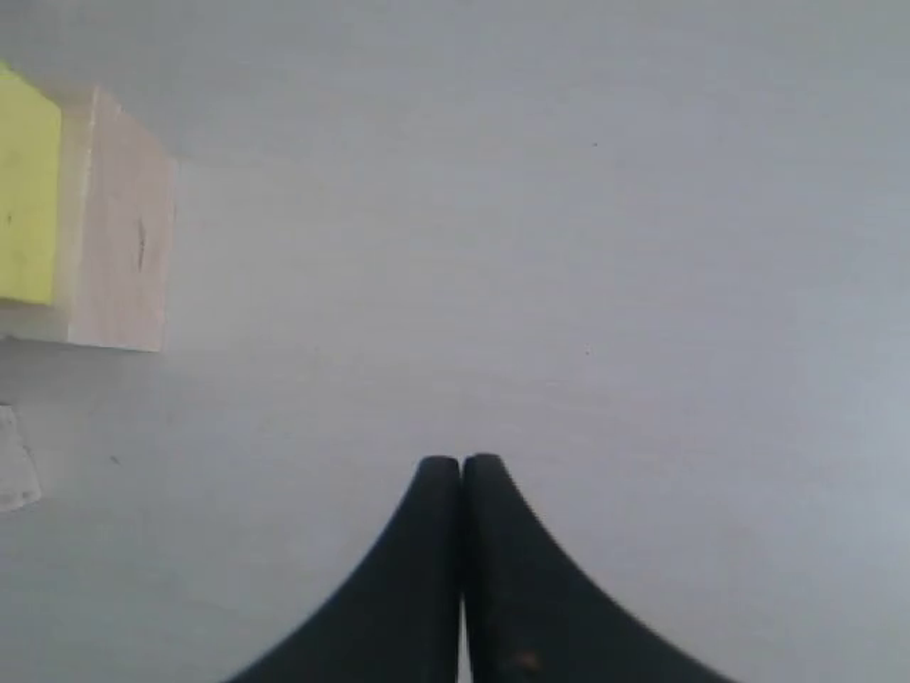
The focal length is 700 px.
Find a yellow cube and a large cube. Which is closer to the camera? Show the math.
Yellow cube: at (26, 187), depth ≈ 18.9 cm
Large cube: at (121, 229), depth ≈ 23.7 cm
Compare the depths: 18.9 < 23.7
Closer: yellow cube
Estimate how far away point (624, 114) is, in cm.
30.9
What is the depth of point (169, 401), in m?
0.28
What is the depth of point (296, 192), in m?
0.29
